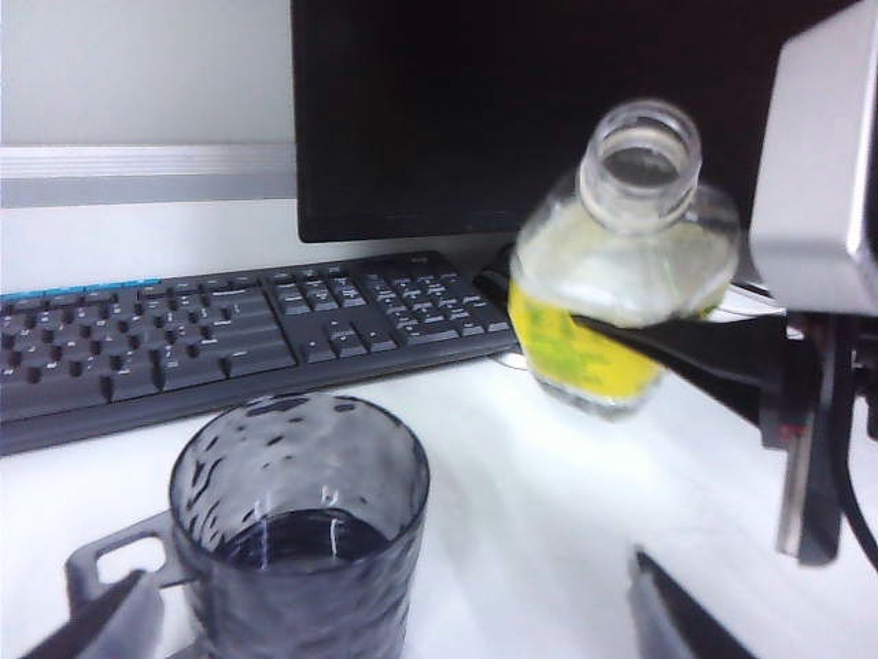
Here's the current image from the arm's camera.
Input: How far does the cup sit to either side of the jaws (centimeters)? No need to be exact.
Output: 5 centimeters to the left
Input: Before grasping the black keyboard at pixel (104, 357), does the gripper need to go left? True or false?
Output: True
Input: Estimate the straight-line distance from the gripper tips to the bottle. Answer in centimeters. No need to be exact.
Output: 14 centimeters
Input: how far forward must the claw go to be level with the black keyboard
Answer in centimeters. No need to be exact.
Output: 22 centimeters
Input: How far ahead of the fingertips, in the direction they point, is the cup (centimeters)? No need to be exact.
Output: 11 centimeters
